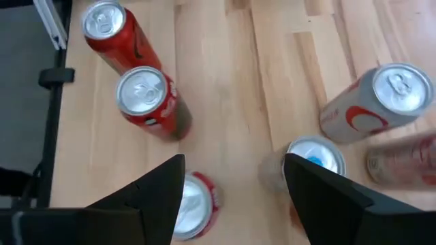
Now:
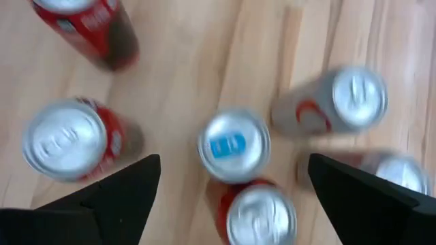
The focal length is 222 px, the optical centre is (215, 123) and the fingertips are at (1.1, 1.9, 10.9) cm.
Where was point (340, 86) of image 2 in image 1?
[378, 85]
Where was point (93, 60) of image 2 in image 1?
[164, 138]
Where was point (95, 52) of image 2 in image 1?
[166, 131]
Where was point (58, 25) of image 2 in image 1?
[145, 123]
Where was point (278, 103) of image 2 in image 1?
[324, 118]
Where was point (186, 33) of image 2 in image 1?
[222, 88]
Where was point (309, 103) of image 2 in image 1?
[357, 110]
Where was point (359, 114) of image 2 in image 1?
[409, 104]
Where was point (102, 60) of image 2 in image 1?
[170, 135]
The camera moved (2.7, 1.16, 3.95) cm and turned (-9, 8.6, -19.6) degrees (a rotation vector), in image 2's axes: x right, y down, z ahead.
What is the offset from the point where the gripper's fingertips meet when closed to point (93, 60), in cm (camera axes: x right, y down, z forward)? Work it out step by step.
Same point in image 1: (164, 138)
Lens distortion: small
Without the rotation = (164, 138) rotated by (9, -8.6, 19.6) degrees = (131, 79)
Disparity in x = 131 - 93 = 38 px
Pixels from centre = 131 - 215 = -84 px
Depth = (focal length * move right - pixels from centre * move ahead) / disparity = (222 * 2.7 - (-84) * 3.95) / 38 = (599.4 - (-331.8)) / 38 = 931.2 / 38 = 24.5 cm
Right of the camera = (x - centre x) * depth / focal length = (93 - 215) * 24.5 / 222 = -13.5 cm
Down from the camera = (y - centre y) * depth / focal length = (60 - 123) * 24.5 / 222 = -7.0 cm
Offset = (right, down, depth) - fingertips = (-13.5, -7.0, 24.5) - (1.1, 1.9, 10.9) = (-14.6, -8.9, 13.6) cm
If I closed now, would that point be between the fingertips? no
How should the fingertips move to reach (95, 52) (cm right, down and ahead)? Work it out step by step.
Same point in image 1: (166, 131)
Lens distortion: small
Without the rotation = (166, 131) rotated by (9, -8.6, 19.6) degrees = (136, 72)
Disparity in x = 136 - 95 = 41 px
Pixels from centre = 136 - 215 = -79 px
Depth = (focal length * move right - pixels from centre * move ahead) / disparity = (222 * 2.7 - (-79) * 3.95) / 41 = (599.4 - (-312.05)) / 41 = 911.45 / 41 = 22.2 cm
Right of the camera ~ -12.2 cm
Down from the camera ~ -7.3 cm
Offset = (right, down, depth) - fingertips = (-12.2, -7.3, 22.2) - (1.1, 1.9, 10.9) = (-13.3, -9.2, 11.3) cm
If I closed now, would that point be between the fingertips? no
